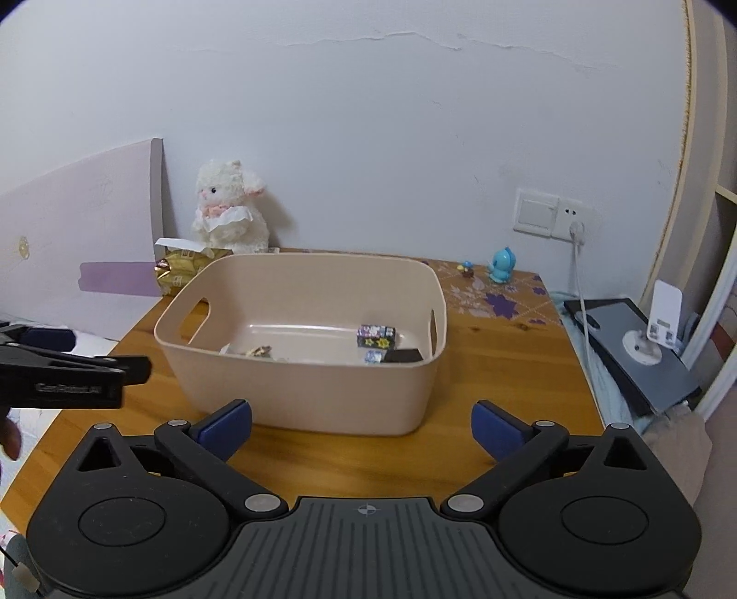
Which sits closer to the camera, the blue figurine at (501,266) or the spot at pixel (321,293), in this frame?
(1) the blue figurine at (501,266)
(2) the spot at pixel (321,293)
2
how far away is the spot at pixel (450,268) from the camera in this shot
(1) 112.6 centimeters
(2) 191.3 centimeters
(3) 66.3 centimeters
3
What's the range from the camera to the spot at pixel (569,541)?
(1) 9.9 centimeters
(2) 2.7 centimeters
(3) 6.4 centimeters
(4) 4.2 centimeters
4
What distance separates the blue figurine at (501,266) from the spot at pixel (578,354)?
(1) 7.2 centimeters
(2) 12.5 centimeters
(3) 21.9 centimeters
3
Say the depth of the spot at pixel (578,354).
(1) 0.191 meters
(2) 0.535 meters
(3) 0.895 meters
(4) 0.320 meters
2
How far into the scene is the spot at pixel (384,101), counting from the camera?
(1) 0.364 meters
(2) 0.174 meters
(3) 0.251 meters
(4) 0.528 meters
4
